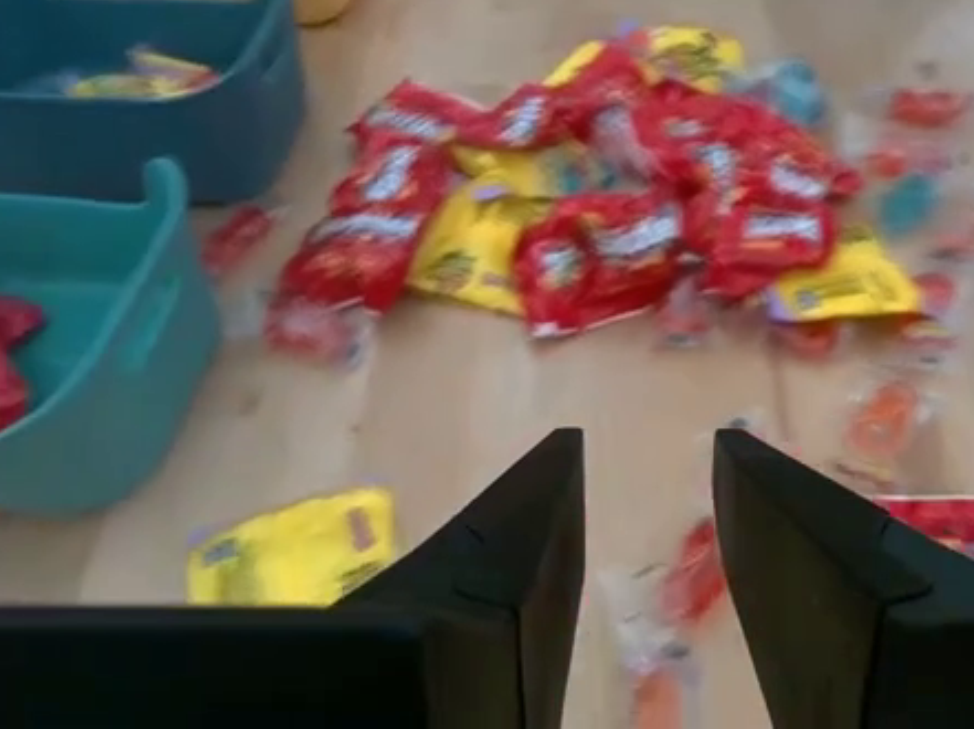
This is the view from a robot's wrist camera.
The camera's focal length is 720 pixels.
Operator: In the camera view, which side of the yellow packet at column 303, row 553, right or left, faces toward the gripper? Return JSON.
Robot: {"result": "right"}
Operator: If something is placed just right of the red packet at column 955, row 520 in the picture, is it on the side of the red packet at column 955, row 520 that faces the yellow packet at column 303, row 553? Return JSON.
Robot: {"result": "no"}
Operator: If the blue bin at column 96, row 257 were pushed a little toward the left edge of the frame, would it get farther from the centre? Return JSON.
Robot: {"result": "yes"}
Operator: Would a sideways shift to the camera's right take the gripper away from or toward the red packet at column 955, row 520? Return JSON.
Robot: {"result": "toward"}
